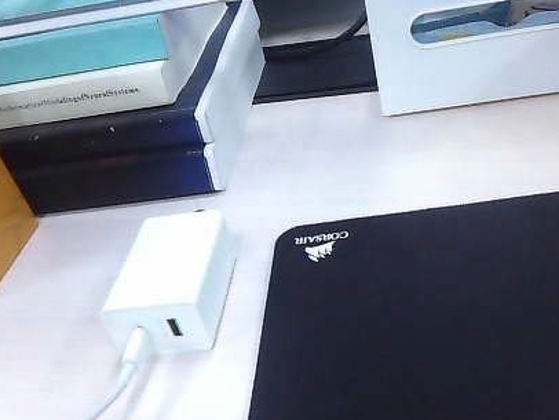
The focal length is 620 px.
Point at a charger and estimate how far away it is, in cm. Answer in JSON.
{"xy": [174, 280], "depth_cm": 28.7}
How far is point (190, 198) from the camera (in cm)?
39.8
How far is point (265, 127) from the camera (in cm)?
45.7
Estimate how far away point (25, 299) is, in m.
0.343
